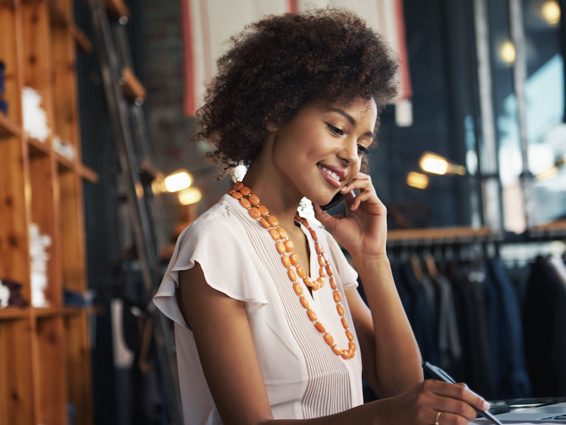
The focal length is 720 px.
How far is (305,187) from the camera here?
1439mm

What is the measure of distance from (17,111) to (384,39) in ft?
5.63

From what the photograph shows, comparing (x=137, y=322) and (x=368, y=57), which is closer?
(x=368, y=57)

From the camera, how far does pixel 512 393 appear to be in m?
3.25

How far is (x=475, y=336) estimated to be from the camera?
332 cm

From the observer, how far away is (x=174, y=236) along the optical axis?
3.69 meters

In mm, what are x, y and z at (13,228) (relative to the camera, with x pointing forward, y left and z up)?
(2849, 1055, -62)

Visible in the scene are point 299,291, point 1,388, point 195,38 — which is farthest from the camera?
point 195,38

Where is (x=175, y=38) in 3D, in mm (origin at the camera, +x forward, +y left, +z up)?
(4446, 657, 1067)

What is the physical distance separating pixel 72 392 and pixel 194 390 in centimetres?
246

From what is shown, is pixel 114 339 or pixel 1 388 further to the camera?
pixel 114 339

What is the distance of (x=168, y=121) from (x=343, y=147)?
120 inches

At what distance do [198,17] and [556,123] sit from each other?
216 cm

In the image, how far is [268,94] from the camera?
4.87 feet

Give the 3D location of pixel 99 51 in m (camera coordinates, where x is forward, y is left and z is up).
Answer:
(3.13, 0.79, 0.69)

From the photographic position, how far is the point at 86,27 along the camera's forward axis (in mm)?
4234

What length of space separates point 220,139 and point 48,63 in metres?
2.01

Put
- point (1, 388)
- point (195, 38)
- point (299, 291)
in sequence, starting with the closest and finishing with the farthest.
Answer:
point (299, 291), point (1, 388), point (195, 38)

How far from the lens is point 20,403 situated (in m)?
2.76

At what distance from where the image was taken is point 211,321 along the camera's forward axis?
3.90 ft

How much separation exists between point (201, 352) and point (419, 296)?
228 cm

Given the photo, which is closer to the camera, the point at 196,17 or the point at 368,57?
the point at 368,57

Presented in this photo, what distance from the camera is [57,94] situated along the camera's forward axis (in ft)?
11.9
